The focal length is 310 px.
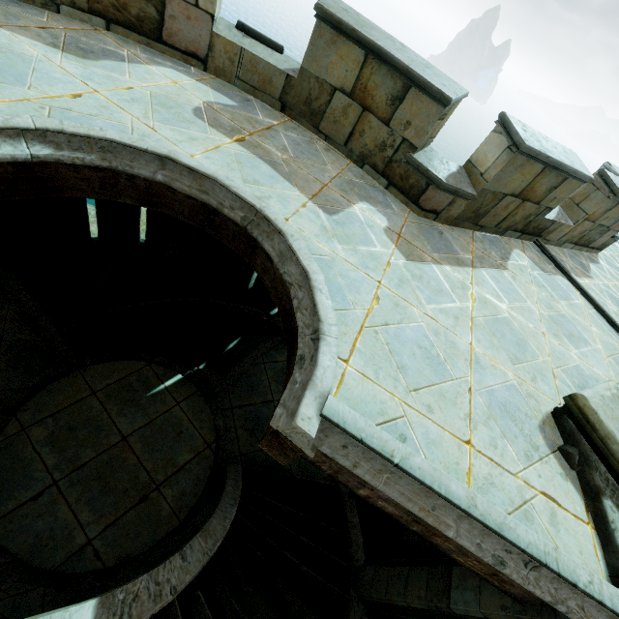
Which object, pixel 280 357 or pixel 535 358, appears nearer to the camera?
pixel 535 358

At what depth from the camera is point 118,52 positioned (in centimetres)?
404

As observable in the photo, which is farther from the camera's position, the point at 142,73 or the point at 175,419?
the point at 175,419

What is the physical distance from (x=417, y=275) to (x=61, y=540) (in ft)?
20.0

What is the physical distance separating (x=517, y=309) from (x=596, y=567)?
117 inches

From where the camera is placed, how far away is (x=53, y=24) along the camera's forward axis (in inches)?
149

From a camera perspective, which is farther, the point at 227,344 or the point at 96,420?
the point at 227,344

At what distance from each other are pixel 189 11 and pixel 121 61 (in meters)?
1.25

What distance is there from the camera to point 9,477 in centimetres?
452

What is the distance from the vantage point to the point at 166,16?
168 inches

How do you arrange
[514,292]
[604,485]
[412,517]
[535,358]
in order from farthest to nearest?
[514,292] → [535,358] → [604,485] → [412,517]

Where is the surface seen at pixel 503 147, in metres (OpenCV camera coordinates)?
(2.79, -2.33, 4.45)

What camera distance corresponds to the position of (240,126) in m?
4.24

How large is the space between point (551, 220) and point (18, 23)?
28.5 ft

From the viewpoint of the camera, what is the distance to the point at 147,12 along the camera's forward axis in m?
4.21

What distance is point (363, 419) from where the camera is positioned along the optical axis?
2.18 meters

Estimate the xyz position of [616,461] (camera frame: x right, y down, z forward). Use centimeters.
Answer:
(279, 138, 281)

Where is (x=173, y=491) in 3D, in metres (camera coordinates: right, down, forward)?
(-2.29, 3.07, 5.21)

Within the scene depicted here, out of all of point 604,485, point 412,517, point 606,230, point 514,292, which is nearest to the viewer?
point 412,517

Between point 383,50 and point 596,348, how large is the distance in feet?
17.6

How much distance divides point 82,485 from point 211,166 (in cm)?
512

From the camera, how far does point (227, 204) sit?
3297mm

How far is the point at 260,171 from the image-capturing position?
3.76 metres
